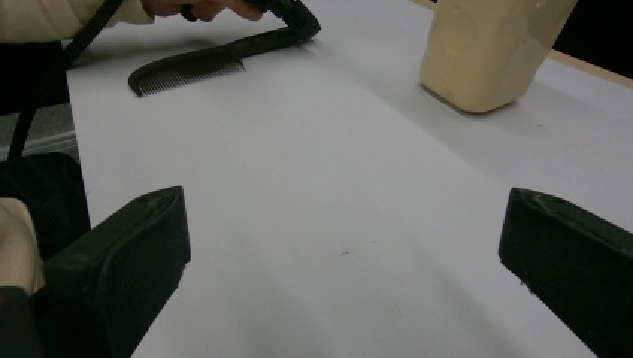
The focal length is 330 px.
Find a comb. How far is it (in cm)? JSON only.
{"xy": [194, 66], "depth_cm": 34.0}
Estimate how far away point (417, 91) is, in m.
0.32
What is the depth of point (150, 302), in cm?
6.9
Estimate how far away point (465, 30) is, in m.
0.26
